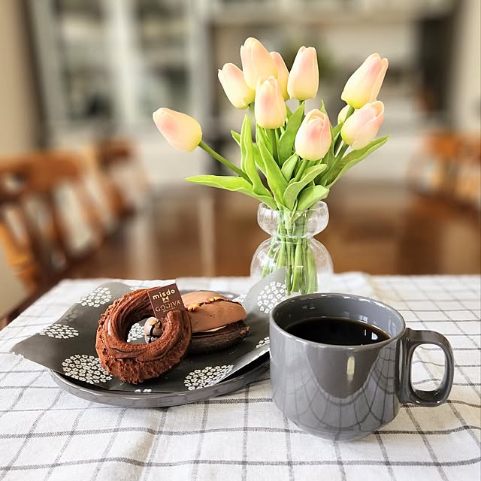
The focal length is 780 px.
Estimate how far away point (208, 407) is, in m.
0.643
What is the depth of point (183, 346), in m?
0.653
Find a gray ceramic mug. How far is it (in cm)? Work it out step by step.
Position in the image: (348, 369)
Edges: (271, 360), (452, 379)
Size in the image = √((452 − 271)² + (379 − 360)²) = 182 px
True size ≈ 13.7 cm
Depth = focal length × true size / size in the image = 780 × 13.7 / 182 = 58.7 cm
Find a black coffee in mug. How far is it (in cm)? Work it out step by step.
Position in the image: (337, 331)
Edges: (286, 328), (388, 336)
Size in the image = √((388 − 286)² + (336 − 328)²) = 102 px
True size ≈ 8.3 cm
Depth = focal length × true size / size in the image = 780 × 8.3 / 102 = 63.5 cm
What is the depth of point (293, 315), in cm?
64.5
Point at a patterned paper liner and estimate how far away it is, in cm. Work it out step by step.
Position in the image: (188, 375)
Edges: (12, 350), (267, 332)
Size in the image = √((267 − 12)² + (350 − 332)²) = 256 px
True size ≈ 22.3 cm
Depth = focal length × true size / size in the image = 780 × 22.3 / 256 = 67.9 cm
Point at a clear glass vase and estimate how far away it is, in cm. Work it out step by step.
Position in the image: (294, 248)
Edges: (282, 210), (309, 293)
Size in the image = √((309 − 282)² + (293 − 210)²) = 87 px
True size ≈ 8.3 cm
Depth = focal length × true size / size in the image = 780 × 8.3 / 87 = 74.4 cm
